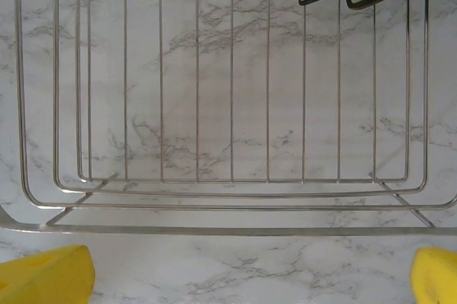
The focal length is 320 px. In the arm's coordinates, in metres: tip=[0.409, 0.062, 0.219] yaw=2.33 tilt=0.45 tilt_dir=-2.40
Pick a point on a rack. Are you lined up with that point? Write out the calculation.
Rack: at (234, 210)
Spot straight below the gripper: (251, 183)
Gap right in the picture ≈ -0.016 m
Gap up in the picture ≈ -0.022 m
Picture right, in the arm's axes = (cos(yaw), sin(yaw)) = (cos(2.33), sin(2.33)) = (-0.688, 0.725)
Picture up, in the arm's axes = (-sin(yaw), cos(yaw)) = (-0.725, -0.688)
Move = gap right · picture right + gap up · picture up = -0.016 · (-0.688, 0.725) + (-0.022) · (-0.725, -0.688) = (0.027, 0.004) m
Goal = tip + move = (0.409, 0.062) + (0.027, 0.004) = (0.436, 0.066) m
Length of the move = √(0.027² + 0.004²) = 0.027 m
Lined up (within 0.02 m)? 0.027 ≥ 0.02, so no
